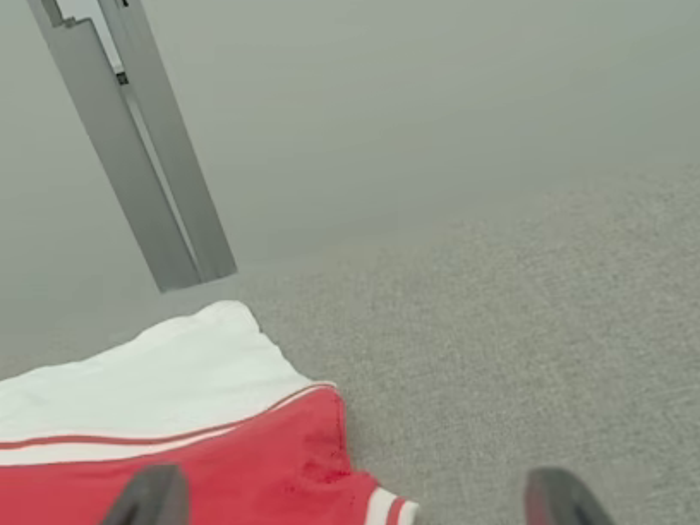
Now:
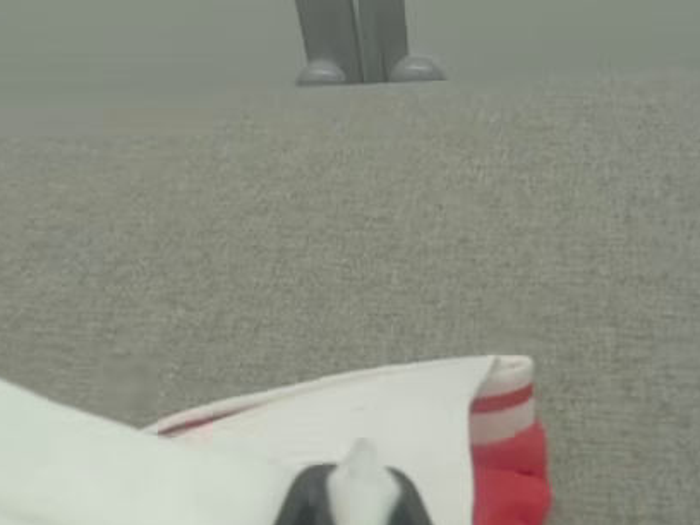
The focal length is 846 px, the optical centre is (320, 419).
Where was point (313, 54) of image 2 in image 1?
[162, 282]
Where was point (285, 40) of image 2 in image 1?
[135, 275]
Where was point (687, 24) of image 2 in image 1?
[432, 204]
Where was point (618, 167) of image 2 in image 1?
[366, 283]
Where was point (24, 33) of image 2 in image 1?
out of view
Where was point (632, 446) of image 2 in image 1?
[389, 411]
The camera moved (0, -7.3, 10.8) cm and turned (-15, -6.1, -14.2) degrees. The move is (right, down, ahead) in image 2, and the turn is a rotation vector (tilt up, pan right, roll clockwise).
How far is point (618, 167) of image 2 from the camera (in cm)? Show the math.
In image 1: (366, 283)
Lens distortion: small
Corrected for the turn = (366, 283) rotated by (15, 6.1, 14.2) degrees = (529, 68)
Disparity in y = 68 - 167 = -99 px
Pixels from centre = 68 - 419 = -351 px
Depth = (focal length · move down - pixels from centre · move ahead) / disparity = (846 · (-7.3) - (-351) · 10.8) / (-99) = (-6175.8 - (-3790.8)) / (-99) = -2385 / (-99) = 24.1 cm
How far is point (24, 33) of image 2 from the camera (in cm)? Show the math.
In image 1: out of view, so can't triangulate
Depth by eye ≈ 64.8 cm
